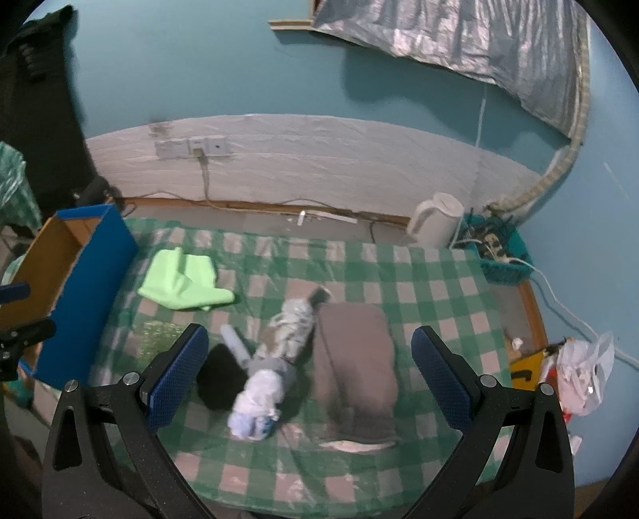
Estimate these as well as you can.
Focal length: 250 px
Operator: How far away does the spot at (399, 108) sit from the point where this was shot?
Robot: 62.6 centimeters
Operator: Distance from camera: which is greater, the spot at (353, 438) or the spot at (203, 387)?
Robot: The spot at (203, 387)
Operator: With the spot at (195, 320) as zero, what's the depth of the spot at (292, 266)?
Robot: 6.4 centimeters
Operator: Between the spot at (242, 313) and the spot at (195, 320), what's the distance?
Robot: 7.1 centimeters
